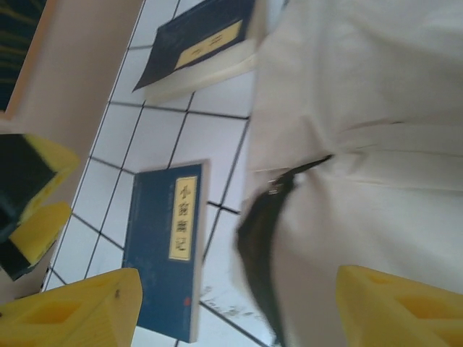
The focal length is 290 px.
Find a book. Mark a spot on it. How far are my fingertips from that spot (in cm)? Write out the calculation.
Where the fingertips would meet: pixel (237, 281), depth ≈ 9.3 cm
Book: pixel (164, 238), depth ≈ 32.9 cm
Forward = object depth - fingertip depth = 32.9 - 9.3 = 23.6 cm
Right of the fingertips ≈ -7.9 cm
Down from the fingertips ≈ 3.7 cm
Straight-line distance = √(forward² + right² + down²) = √(23.6² + (-7.9)² + 3.7²) = 25.2 cm
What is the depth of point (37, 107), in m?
0.479
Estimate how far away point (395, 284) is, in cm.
7.4
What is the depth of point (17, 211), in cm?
16.6
